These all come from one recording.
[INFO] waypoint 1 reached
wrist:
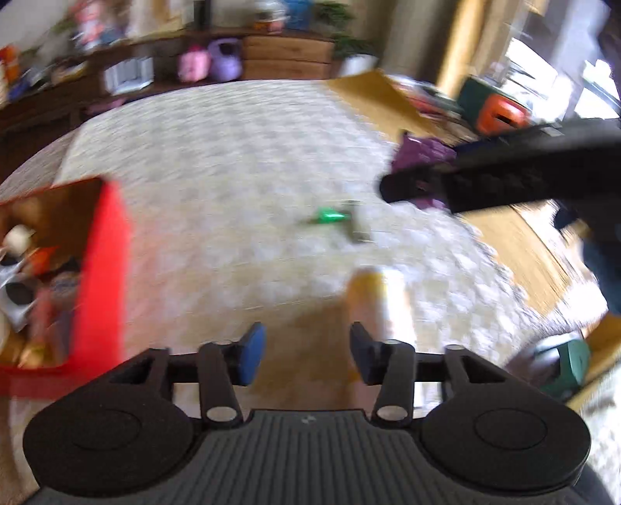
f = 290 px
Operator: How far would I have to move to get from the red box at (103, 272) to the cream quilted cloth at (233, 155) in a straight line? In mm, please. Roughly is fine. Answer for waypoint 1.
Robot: 239mm
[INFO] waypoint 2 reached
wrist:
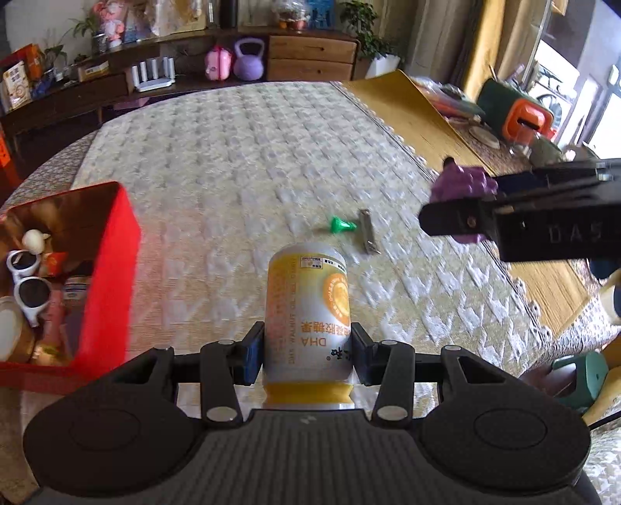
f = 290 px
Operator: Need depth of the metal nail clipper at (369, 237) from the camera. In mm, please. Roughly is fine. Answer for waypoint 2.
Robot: 287mm
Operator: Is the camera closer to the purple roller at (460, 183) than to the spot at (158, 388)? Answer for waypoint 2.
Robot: no
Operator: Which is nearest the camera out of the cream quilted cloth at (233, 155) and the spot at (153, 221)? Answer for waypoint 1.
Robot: the spot at (153, 221)
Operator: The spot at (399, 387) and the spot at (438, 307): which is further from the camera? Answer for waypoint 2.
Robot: the spot at (438, 307)
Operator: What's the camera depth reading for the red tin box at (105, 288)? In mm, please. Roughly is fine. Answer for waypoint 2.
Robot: 172mm
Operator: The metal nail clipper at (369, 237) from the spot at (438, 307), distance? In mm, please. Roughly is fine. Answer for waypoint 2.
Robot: 97mm
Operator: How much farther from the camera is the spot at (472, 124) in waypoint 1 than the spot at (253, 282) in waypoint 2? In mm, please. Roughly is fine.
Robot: 352mm
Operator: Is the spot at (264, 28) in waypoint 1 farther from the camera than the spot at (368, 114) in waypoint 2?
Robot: yes
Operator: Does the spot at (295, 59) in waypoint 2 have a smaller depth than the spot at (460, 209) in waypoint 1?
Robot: no
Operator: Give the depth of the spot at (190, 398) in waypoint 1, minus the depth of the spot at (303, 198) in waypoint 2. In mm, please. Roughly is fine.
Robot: -153mm
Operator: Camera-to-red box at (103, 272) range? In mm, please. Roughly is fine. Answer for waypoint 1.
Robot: 172mm
